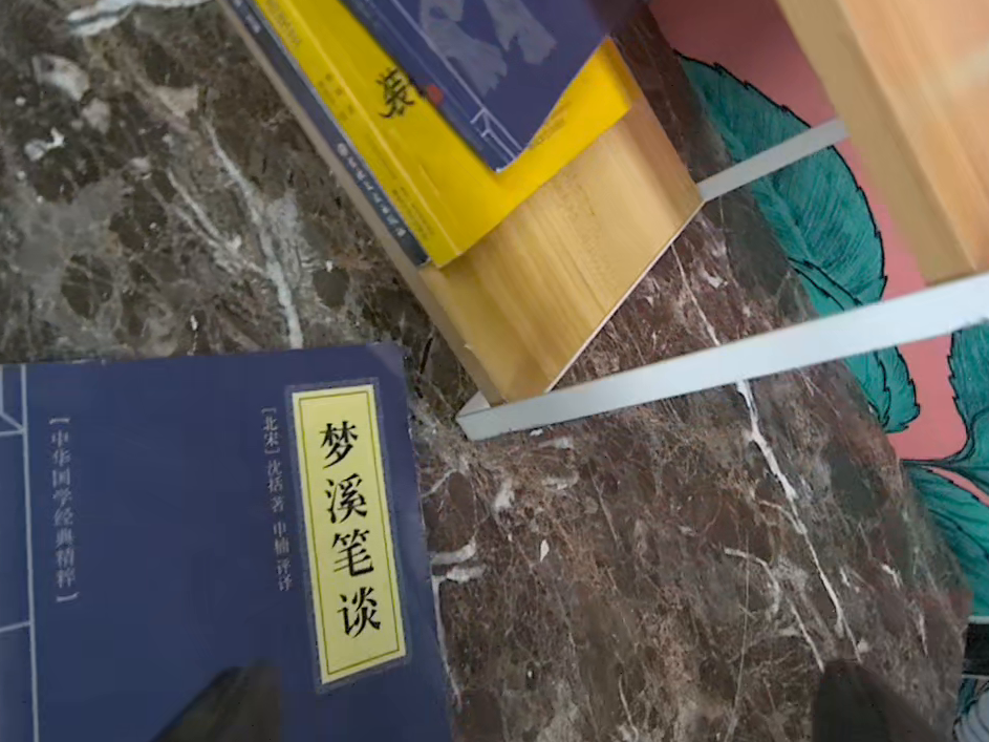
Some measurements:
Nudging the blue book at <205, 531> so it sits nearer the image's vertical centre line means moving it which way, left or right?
right
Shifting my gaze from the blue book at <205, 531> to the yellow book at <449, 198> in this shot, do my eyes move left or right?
right
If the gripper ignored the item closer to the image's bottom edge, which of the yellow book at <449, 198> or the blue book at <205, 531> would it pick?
the yellow book
